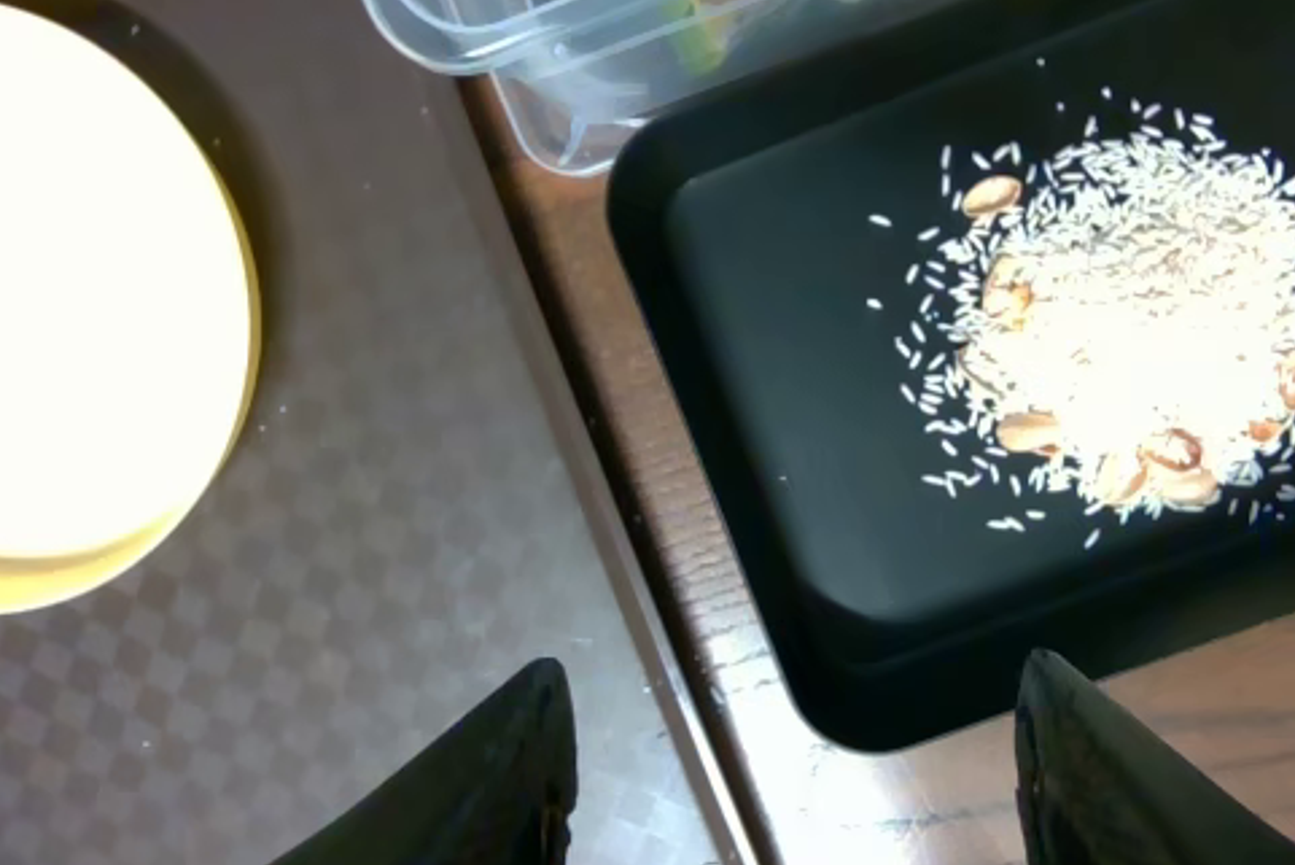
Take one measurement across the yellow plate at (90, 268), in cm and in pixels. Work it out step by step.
Physical size ≈ 16.8 cm
Edge pixels: (91, 44), (91, 588)
Apparent size = 588 - 44 = 544 px
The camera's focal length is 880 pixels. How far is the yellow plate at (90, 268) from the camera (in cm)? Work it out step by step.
Distance = focal length × physical size / apparent size = 880 × 16.8 / 544 = 27.2 cm
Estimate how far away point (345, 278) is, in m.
0.278
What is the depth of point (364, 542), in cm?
28.5
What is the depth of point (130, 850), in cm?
29.6
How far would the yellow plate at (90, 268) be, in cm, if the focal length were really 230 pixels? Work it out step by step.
Distance = focal length × physical size / apparent size = 230 × 16.8 / 544 = 7.1 cm
